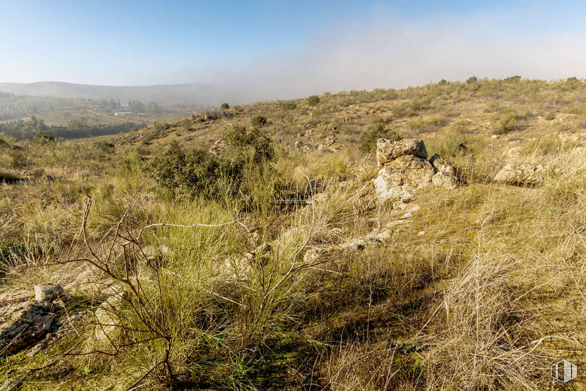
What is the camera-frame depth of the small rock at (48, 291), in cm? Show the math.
Edges: (34, 290), (63, 290)
Real span across the line of sight ≈ 20.9 cm
Span in pixels = 63 − 34 = 29 px
Focal length ≈ 230 px
Distance = focal length × real span / span in pixels = 230 × 20.9 / 29 = 165.8 cm
